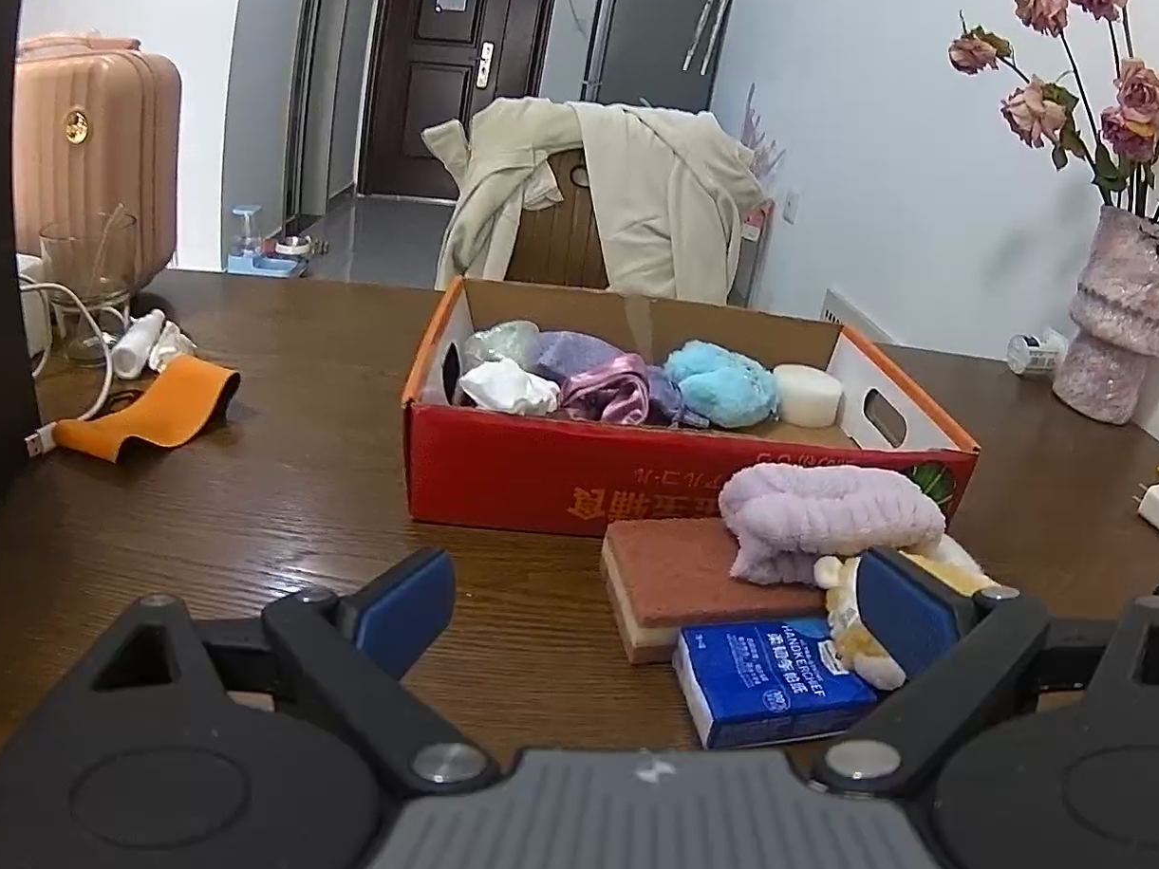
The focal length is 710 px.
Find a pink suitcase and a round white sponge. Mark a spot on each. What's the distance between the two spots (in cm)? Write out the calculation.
Pink suitcase: pixel (93, 120), depth ≈ 39.5 cm
Round white sponge: pixel (810, 395), depth ≈ 53.4 cm
Offset across the image ≈ 59.9 cm
Depth offset = 53.4 - 39.5 = 13.9 cm
Straight-line distance = √(offset across the image² + depth offset²) = √(59.9² + 13.9²) = 61.5 cm
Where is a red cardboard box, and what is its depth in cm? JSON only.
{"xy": [625, 480], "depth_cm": 35.1}
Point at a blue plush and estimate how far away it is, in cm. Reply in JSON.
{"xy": [724, 385], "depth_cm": 49.9}
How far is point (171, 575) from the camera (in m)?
0.265
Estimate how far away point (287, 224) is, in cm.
330.4
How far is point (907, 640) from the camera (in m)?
0.111
